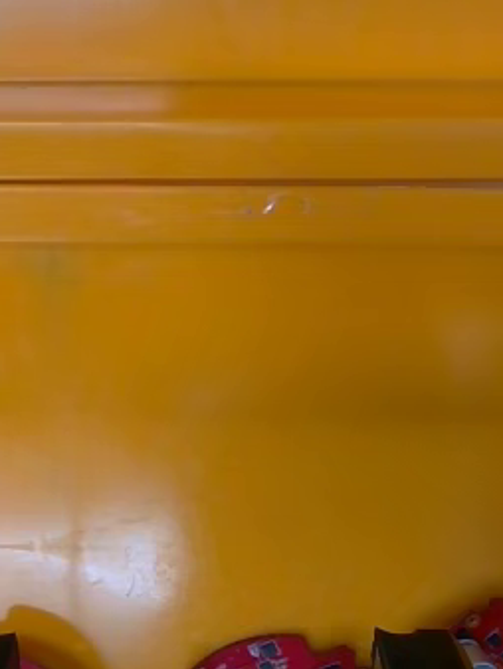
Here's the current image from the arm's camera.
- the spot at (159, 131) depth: 18.4 cm
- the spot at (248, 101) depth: 22.0 cm
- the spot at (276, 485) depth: 29.4 cm
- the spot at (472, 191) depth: 19.3 cm
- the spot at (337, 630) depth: 32.0 cm
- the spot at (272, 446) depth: 28.8 cm
